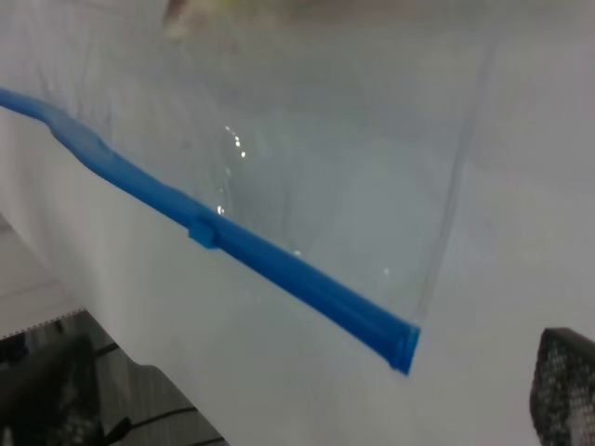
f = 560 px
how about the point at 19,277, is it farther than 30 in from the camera Yes.
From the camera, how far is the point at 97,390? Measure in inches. About 4.7 in.
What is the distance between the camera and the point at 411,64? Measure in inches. Estimated at 6.7 in.
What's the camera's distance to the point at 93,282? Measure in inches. Looks like 18.6 in.
